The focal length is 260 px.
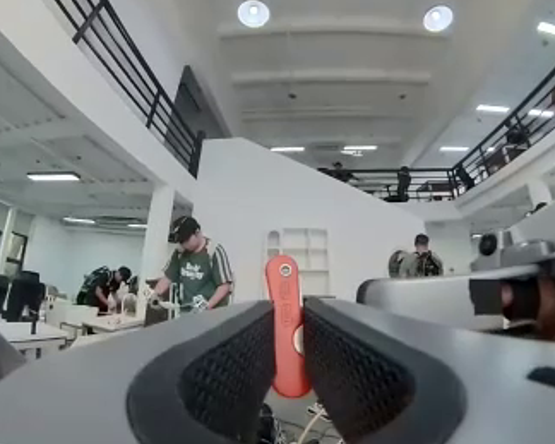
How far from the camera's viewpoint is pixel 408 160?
692.1 cm

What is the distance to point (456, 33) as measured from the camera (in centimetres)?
361.2

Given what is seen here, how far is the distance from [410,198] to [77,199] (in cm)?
722.9

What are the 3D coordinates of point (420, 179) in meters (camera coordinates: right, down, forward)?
(3.342, -0.929, 5.484)

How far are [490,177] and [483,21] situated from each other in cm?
302.5

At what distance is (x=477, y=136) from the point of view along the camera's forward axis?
5.75 m

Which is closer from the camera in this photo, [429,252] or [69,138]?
[69,138]

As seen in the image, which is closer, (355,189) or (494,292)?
(494,292)

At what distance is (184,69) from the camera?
3.97 metres

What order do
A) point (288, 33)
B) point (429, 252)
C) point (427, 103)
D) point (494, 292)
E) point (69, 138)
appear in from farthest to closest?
point (427, 103), point (288, 33), point (429, 252), point (69, 138), point (494, 292)

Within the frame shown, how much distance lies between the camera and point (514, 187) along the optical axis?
333.0cm

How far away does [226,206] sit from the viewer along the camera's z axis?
4.04m

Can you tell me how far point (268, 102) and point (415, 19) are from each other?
3714mm

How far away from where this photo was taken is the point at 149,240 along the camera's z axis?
312.9cm

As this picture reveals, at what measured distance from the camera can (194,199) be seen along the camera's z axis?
4.09 meters

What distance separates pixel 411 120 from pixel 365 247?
445.9 cm

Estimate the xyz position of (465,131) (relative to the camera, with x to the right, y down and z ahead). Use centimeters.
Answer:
(502.6, -228.4, 565.2)

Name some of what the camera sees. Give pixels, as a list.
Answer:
- knife (286, 323)
